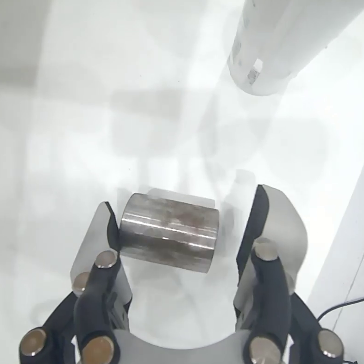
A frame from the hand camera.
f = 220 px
Along its longest axis, the short metal cylinder @ (169, 233) measures 4.9 cm.
The short metal cylinder @ (169, 233) sits 11.3 cm from the camera.
Edge to edge, the short metal cylinder @ (169, 233) spans 3.4 cm.
